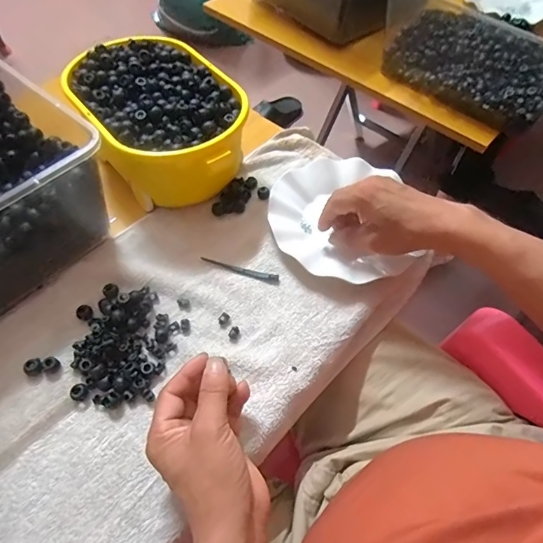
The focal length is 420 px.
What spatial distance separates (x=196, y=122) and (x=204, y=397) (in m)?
0.295

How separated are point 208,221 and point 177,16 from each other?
141.1cm

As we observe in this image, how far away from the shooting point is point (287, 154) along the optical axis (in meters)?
0.578

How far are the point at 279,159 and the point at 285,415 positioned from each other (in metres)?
0.340

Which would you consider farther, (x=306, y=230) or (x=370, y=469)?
(x=306, y=230)

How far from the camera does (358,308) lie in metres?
0.455

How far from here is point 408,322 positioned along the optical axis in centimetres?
70.8

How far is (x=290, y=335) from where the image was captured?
1.419ft

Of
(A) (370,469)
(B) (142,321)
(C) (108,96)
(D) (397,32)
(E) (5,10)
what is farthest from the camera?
(E) (5,10)

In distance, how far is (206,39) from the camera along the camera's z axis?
1.666 metres

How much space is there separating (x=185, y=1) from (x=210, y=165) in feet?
4.551

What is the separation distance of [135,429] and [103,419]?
1.23 inches

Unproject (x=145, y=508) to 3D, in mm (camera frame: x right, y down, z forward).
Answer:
(-103, 194, 345)

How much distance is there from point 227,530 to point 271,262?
0.902 feet

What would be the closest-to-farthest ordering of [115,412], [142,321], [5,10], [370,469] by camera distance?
[370,469], [115,412], [142,321], [5,10]

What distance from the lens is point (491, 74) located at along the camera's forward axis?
670 millimetres

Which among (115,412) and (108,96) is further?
(108,96)

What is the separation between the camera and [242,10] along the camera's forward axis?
81.0cm

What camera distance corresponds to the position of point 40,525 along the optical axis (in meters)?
0.336

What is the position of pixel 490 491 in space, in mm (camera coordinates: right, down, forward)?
(146, 147, 280)

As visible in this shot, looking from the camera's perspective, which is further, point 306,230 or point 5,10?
point 5,10

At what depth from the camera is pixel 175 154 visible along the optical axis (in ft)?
1.412

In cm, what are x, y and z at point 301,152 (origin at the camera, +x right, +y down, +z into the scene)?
(4.1, -16.6, 58.6)
